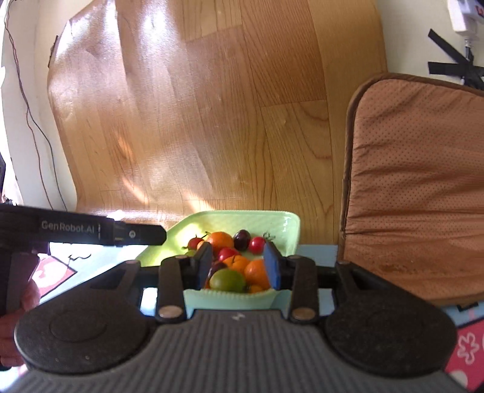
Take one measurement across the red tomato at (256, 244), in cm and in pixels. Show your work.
True size ≈ 2.6 cm
Opposite edges: (254, 254), (259, 236)
Size in the image = √((259 - 254)² + (254 - 236)²) = 19 px
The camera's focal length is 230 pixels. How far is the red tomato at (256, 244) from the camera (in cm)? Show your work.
Depth = focal length · true size / size in the image = 230 · 2.6 / 19 = 31.5 cm
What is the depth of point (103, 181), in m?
0.494
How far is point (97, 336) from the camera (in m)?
0.041
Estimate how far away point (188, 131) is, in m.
0.342
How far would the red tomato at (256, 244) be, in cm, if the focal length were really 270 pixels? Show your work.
Depth = focal length · true size / size in the image = 270 · 2.6 / 19 = 36.9 cm
